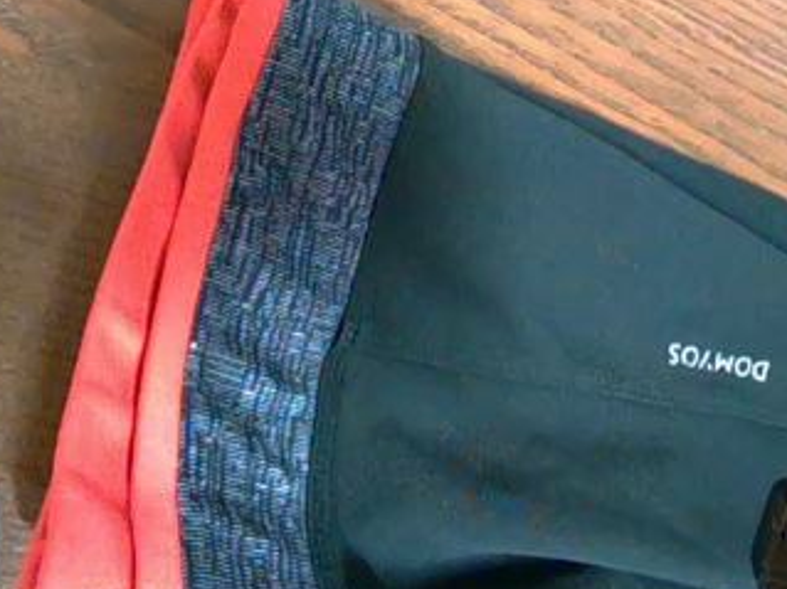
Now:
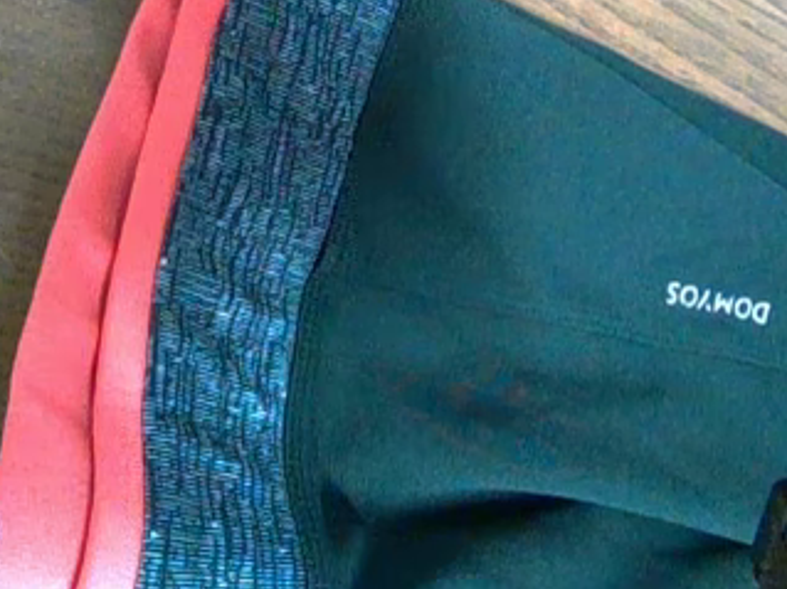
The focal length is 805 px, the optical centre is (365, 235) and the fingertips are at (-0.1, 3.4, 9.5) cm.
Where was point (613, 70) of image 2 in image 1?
[608, 143]
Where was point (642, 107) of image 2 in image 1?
[637, 176]
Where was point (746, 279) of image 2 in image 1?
[744, 338]
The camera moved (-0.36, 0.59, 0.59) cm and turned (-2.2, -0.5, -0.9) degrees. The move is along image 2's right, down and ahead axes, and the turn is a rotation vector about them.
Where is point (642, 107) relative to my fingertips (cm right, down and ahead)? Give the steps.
Same point in image 1: (637, 176)
Lens distortion: too large to triangulate
Estimated depth ≈ 24.2 cm
Right of the camera = (x - centre x) * depth / focal length = (642 - 365) * 24.2 / 805 = 8.3 cm
Down from the camera = (y - centre y) * depth / focal length = (107 - 235) * 24.2 / 805 = -3.8 cm
From the fingertips = (right, down, depth) - fingertips = (8.3, -3.8, 24.2) - (-0.1, 3.4, 9.5) = (8.4, -7.2, 14.7) cm
If I closed now, would that point be between the fingertips? no
